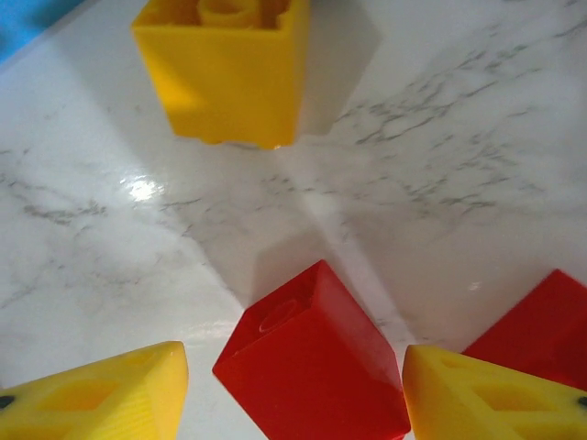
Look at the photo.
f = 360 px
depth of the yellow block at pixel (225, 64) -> Approximately 7.3 cm.
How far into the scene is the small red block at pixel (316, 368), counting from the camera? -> Close to 8.7 cm.
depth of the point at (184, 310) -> The depth is 12.0 cm.
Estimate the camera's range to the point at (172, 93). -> It's 8.1 cm away.
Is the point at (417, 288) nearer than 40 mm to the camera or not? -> no
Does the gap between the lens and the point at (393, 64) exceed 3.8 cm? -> yes
